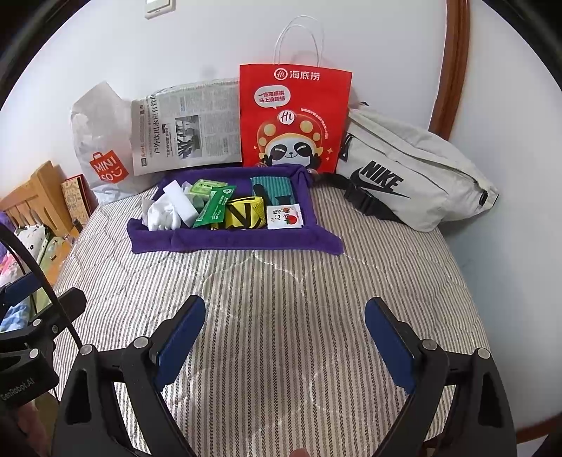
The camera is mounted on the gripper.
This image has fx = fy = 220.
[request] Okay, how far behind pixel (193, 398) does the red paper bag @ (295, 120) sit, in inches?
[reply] Approx. 8.5 inches
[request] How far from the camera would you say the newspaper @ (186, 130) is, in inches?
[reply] Approx. 16.2 inches
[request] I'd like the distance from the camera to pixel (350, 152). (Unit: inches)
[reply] Approx. 17.5 inches
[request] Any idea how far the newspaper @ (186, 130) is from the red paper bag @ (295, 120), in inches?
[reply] Approx. 9.7 inches
